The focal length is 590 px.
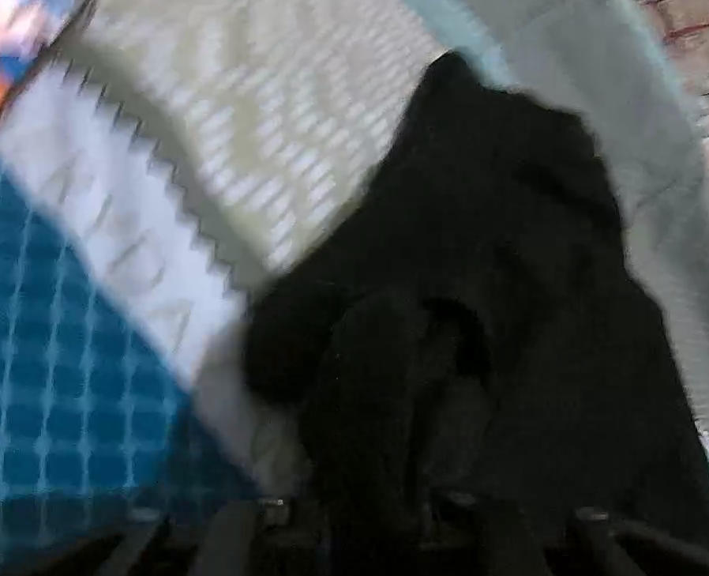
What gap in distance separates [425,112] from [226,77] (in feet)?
0.391

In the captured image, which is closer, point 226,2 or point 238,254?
point 238,254

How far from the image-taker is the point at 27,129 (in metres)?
0.148

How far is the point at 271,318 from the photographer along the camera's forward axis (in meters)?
0.175

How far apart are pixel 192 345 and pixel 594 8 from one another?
56.1 centimetres

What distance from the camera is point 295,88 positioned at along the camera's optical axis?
242 millimetres

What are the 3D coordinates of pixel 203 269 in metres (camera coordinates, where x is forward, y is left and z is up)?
(0.175, 0.046, 0.006)

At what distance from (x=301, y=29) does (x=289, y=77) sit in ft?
0.136

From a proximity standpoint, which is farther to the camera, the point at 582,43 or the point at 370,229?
the point at 582,43

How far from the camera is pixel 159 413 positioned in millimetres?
147

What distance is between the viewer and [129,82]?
18.0cm

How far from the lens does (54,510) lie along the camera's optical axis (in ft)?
0.384

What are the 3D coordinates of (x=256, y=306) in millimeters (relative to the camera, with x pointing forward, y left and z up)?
(183, 30, -6)

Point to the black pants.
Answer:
(503, 233)

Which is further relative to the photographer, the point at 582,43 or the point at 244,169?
the point at 582,43

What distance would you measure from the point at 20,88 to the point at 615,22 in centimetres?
57.8

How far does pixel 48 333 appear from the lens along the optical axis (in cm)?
13.2

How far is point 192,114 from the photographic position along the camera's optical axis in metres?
0.195
